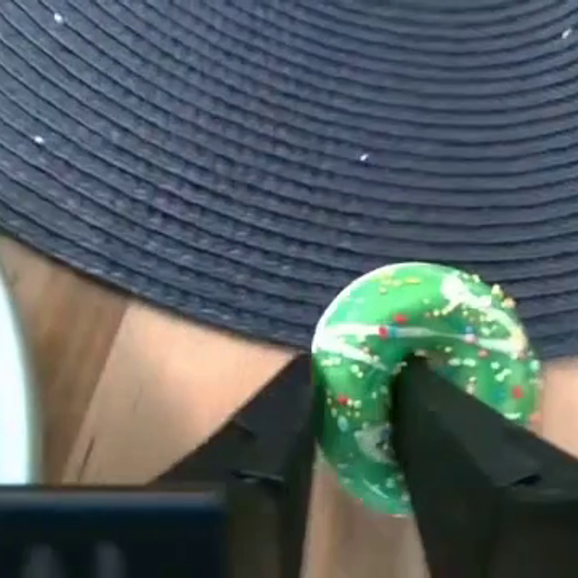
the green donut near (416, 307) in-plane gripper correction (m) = 0.009 to the right / 0.020 up
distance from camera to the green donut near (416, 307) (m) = 0.096
